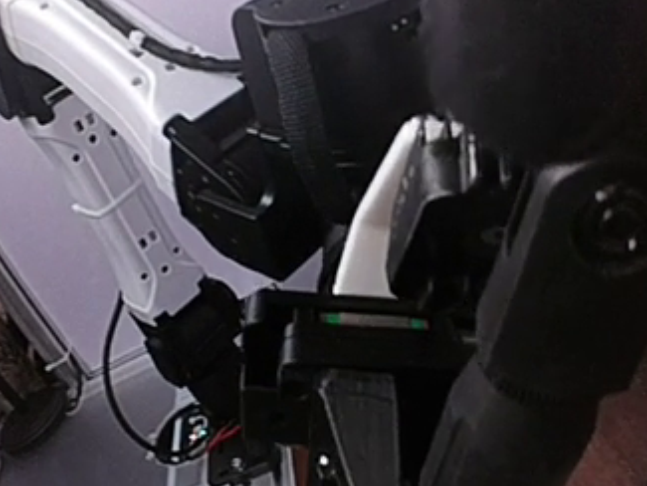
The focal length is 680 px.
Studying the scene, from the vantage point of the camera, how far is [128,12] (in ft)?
1.12

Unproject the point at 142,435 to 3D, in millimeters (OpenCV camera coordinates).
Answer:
(-195, 201, 682)

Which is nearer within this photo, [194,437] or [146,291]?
[146,291]

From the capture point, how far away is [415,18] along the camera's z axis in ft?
0.66

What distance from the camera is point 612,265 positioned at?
0.242ft

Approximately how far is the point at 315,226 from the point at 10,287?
2.086 ft

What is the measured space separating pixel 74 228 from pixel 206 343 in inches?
11.85

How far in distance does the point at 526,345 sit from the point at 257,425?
0.13 meters

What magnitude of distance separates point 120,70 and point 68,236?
1.674 ft

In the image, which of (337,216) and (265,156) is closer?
(337,216)

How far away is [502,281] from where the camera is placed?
0.276 ft

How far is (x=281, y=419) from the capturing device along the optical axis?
191 mm

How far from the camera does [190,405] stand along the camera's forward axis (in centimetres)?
69.3

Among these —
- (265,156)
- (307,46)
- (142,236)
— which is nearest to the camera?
(307,46)

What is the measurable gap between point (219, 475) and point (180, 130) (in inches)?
14.59

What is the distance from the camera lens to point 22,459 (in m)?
0.76

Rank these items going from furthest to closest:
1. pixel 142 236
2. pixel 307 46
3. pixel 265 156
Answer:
pixel 142 236 > pixel 265 156 > pixel 307 46

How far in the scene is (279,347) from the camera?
0.18 meters

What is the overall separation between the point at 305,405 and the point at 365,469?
0.04 meters

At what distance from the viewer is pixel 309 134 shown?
8.53 inches

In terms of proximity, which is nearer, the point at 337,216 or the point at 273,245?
the point at 337,216

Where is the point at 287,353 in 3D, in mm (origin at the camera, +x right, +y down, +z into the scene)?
(-9, 28, 170)

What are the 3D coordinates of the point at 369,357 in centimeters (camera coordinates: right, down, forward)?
(1.1, 2.9, 16.8)
